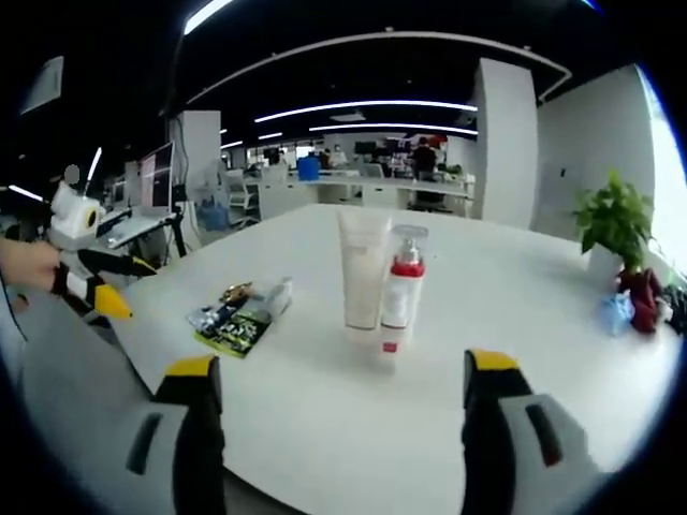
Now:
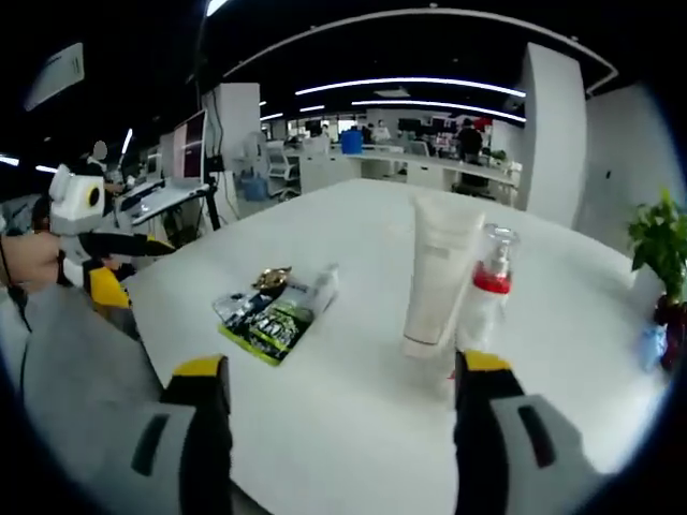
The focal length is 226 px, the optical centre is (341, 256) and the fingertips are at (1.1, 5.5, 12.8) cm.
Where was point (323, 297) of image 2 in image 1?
[278, 303]
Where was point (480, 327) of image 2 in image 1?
[395, 304]
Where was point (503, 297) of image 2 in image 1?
[418, 280]
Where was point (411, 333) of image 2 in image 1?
[350, 321]
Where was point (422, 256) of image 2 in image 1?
[347, 256]
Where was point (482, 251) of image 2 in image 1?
[394, 245]
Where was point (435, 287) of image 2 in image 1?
[360, 279]
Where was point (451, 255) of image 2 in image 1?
[368, 251]
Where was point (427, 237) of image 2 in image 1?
[348, 239]
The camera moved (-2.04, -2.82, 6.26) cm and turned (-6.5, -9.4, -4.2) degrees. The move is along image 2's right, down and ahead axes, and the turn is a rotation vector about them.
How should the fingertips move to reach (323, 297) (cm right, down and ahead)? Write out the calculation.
In image 1: (278, 303)
Lens distortion: small
Corrected for the turn = (278, 303) rotated by (6.5, 9.4, 4.2) degrees = (315, 273)
Shift in y = 273 - 297 = -24 px
Pixels from centre = 273 - 256 = 17 px
Depth = (focal length * move down - pixels from centre * move ahead) / shift = (226 * (-2.82) - 17 * 6.26) / (-24) = (-637.32 - 106.42) / (-24) = -743.74 / (-24) = 31.0 cm
Right of the camera = (x - centre x) * depth / focal length = (323 - 341) * 31.0 / 226 = -2.5 cm
Down from the camera = (y - centre y) * depth / focal length = (297 - 256) * 31.0 / 226 = 5.6 cm
From the fingertips = (right, down, depth) - fingertips = (-2.5, 5.6, 31.0) - (1.1, 5.5, 12.8) = (-3.6, 0.1, 18.2) cm
Between the fingers? no
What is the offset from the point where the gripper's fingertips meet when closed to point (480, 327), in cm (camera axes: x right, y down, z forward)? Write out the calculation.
In image 1: (395, 304)
Lens distortion: too large to triangulate
Depth by eye ~ 14.1 cm
Right of the camera ~ 10.6 cm
Down from the camera ~ 5.4 cm
From the fingertips = (right, down, depth) - fingertips = (10.6, 5.4, 14.1) - (1.1, 5.5, 12.8) = (9.5, -0.1, 1.3) cm
Between the fingers? no
